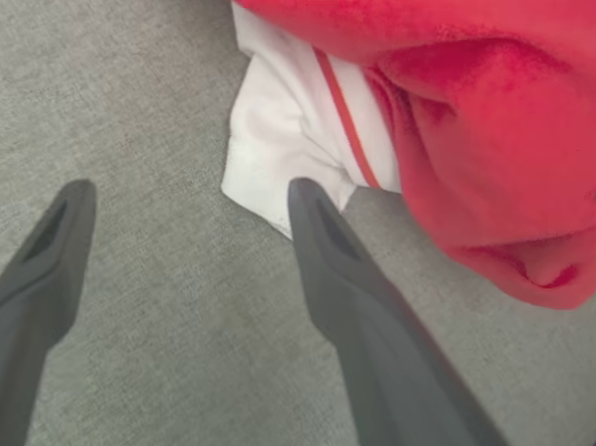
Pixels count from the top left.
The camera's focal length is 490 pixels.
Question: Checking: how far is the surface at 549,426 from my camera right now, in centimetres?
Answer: 20.0 centimetres

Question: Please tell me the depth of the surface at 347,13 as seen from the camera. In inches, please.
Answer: 5.0 inches

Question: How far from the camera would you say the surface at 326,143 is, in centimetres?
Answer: 16.8 centimetres

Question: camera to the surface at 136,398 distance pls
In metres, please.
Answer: 0.156 metres

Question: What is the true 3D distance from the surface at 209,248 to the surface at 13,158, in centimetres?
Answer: 7.6 centimetres

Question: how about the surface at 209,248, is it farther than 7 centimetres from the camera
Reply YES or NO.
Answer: YES

